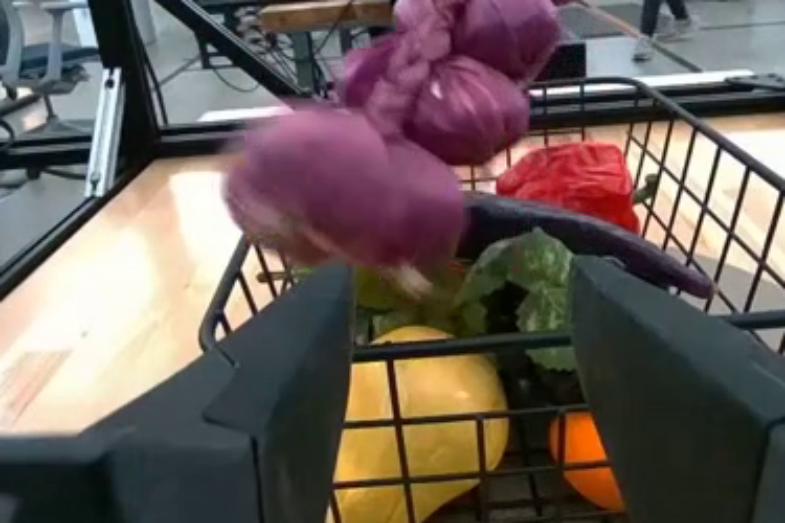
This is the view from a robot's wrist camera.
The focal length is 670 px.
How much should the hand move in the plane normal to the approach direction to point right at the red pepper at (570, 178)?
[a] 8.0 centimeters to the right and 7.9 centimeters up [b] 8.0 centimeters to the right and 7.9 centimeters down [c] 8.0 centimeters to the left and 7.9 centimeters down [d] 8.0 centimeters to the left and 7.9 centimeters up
b
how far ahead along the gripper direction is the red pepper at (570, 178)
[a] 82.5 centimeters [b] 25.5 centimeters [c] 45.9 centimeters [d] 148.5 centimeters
b
